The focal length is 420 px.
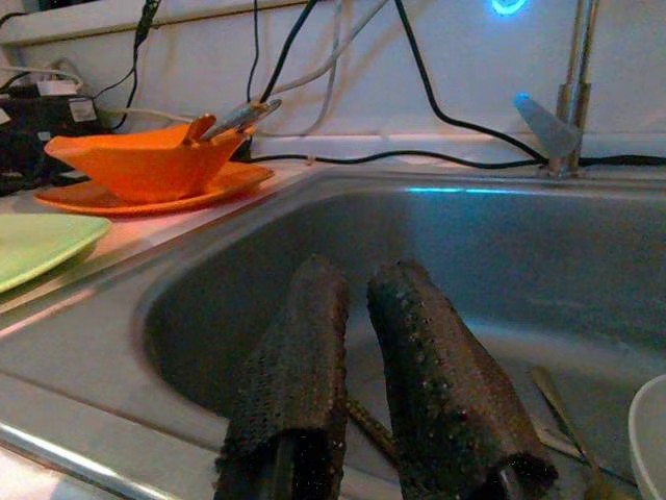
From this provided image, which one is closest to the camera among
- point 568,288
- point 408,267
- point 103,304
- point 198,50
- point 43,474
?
point 408,267

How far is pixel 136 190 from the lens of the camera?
15.33 inches

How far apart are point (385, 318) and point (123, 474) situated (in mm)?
93

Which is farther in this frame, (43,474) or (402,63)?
(402,63)

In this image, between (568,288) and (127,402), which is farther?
(568,288)

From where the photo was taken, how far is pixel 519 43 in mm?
436

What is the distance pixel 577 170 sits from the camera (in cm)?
41.4

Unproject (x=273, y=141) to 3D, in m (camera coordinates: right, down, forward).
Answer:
(-0.086, -0.147, 0.587)

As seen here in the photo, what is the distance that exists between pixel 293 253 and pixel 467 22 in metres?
0.315

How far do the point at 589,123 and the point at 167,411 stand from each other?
49.1cm

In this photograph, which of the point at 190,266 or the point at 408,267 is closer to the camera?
the point at 408,267

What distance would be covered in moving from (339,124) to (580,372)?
15.60 inches

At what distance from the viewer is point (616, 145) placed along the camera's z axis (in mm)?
438

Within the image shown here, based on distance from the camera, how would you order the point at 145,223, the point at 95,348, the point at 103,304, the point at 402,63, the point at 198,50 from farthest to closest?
the point at 198,50
the point at 402,63
the point at 145,223
the point at 103,304
the point at 95,348

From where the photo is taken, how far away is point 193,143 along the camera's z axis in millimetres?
361

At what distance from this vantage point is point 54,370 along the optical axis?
0.547 ft

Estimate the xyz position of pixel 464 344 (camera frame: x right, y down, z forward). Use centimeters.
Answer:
(2.1, 1.6, 6.8)

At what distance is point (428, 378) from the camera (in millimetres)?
64

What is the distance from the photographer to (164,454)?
12.3cm

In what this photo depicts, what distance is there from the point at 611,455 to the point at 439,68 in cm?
41.1

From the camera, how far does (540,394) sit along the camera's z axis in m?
0.390

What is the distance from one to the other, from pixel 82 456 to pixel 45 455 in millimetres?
14

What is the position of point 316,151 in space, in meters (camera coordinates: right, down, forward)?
(-0.023, -0.127, 0.565)
